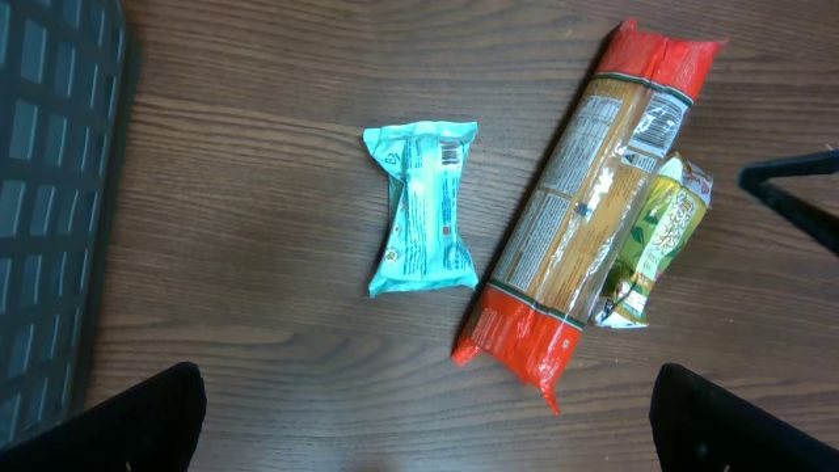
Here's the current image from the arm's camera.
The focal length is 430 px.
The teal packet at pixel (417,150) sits 229mm from the gripper's fingertips.
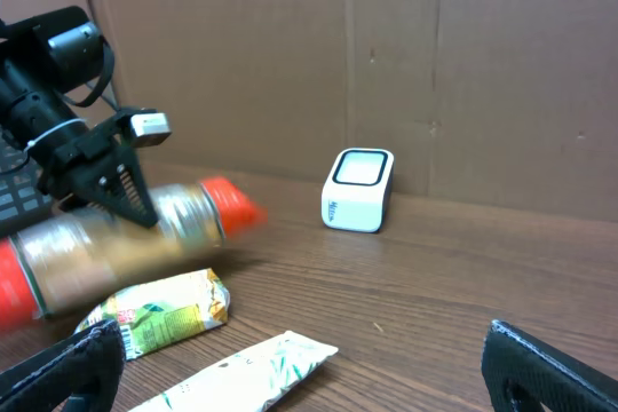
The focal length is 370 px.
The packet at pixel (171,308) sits 288mm from the gripper's fingertips.
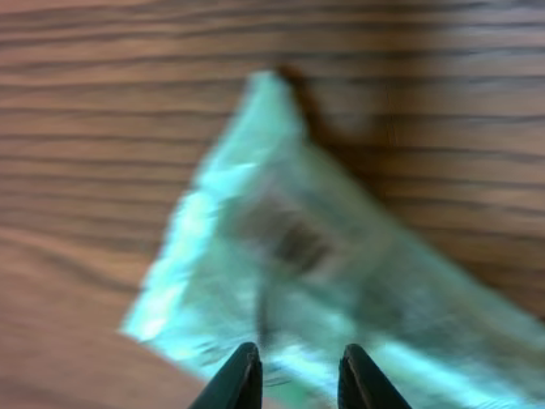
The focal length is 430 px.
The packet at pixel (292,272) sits 29mm from the gripper's fingertips.
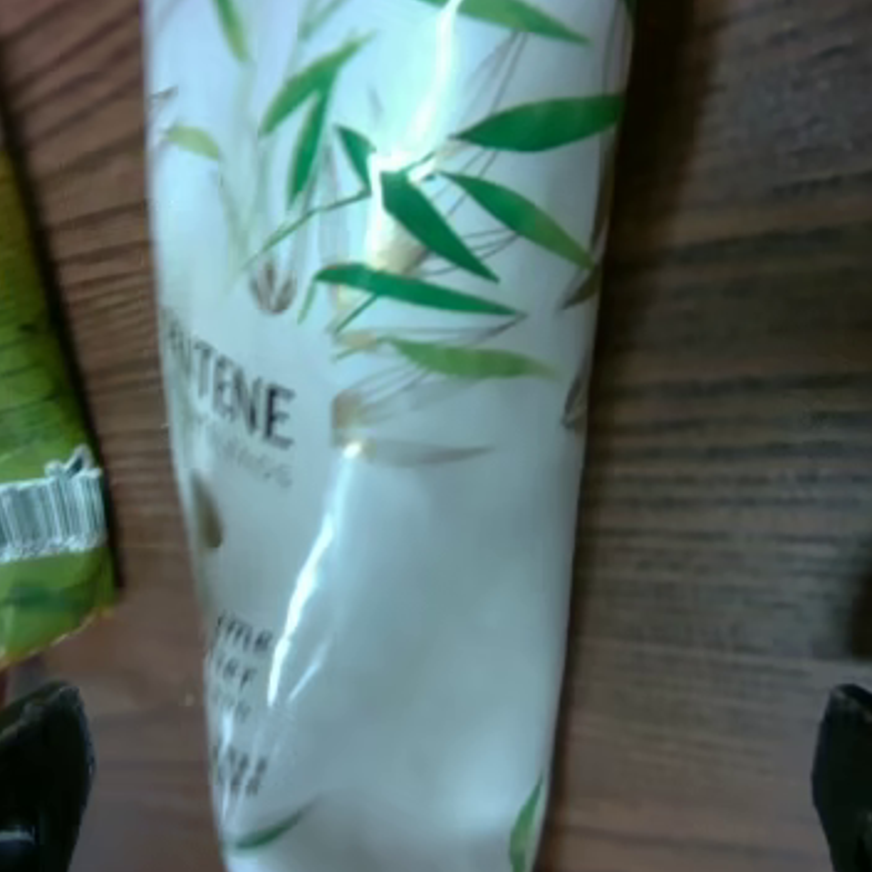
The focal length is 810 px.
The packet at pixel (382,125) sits 68mm from the gripper's fingertips.
